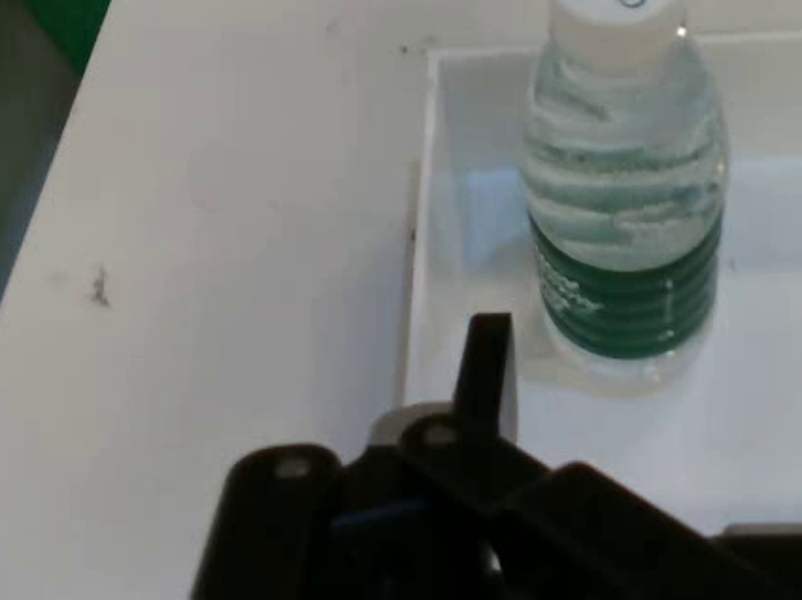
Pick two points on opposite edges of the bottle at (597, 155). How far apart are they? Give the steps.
Physical size ~ 5.5 cm
Endpoints: (525, 155), (727, 155)
Apparent size = 727 - 525 = 202 px
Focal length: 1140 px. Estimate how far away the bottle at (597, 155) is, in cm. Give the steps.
Depth = focal length * physical size / apparent size = 1140 * 5.5 / 202 = 31.0 cm
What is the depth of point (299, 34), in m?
0.513
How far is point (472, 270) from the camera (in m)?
0.436
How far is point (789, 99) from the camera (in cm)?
41.8
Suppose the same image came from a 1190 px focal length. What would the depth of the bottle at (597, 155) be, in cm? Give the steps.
Depth = focal length * physical size / apparent size = 1190 * 5.5 / 202 = 32.4 cm
